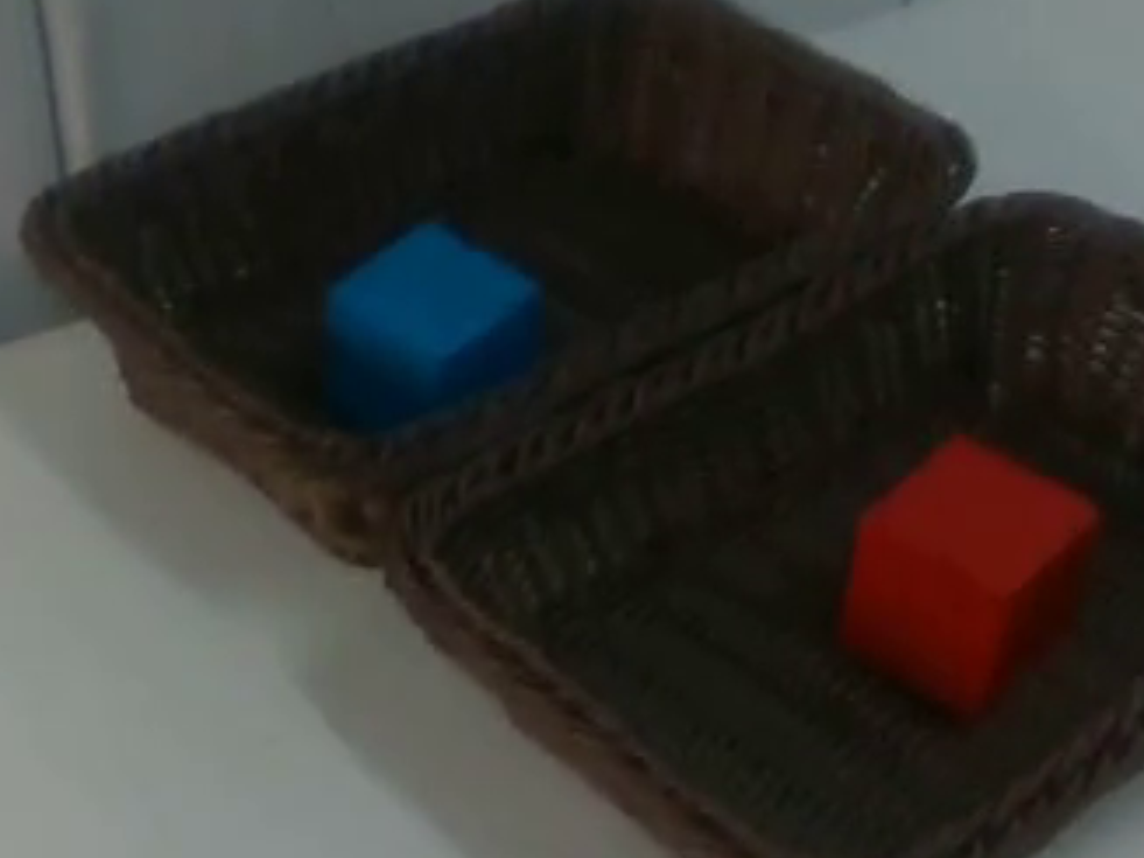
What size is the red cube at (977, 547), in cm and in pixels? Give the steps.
True size ≈ 7.0 cm
Edges: (907, 682), (1021, 466)
Apparent size = √((1021 - 907)² + (682 - 466)²) = 244 px
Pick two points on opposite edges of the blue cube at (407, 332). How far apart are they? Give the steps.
True size ≈ 7.1 cm
Edges: (327, 373), (524, 274)
Apparent size = √((524 - 327)² + (373 - 274)²) = 220 px
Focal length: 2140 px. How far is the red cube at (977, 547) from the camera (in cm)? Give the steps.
Distance = focal length × true size / apparent size = 2140 × 7.0 / 244 = 61.4 cm
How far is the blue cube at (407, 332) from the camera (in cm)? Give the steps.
Distance = focal length × true size / apparent size = 2140 × 7.1 / 220 = 69.1 cm
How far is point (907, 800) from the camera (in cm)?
58.6
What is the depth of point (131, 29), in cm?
76.3
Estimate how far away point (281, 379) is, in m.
0.733
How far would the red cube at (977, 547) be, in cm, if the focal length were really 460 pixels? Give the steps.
Distance = focal length × true size / apparent size = 460 × 7.0 / 244 = 13.2 cm
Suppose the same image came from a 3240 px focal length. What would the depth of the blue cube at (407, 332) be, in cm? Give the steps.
Distance = focal length × true size / apparent size = 3240 × 7.1 / 220 = 104.6 cm
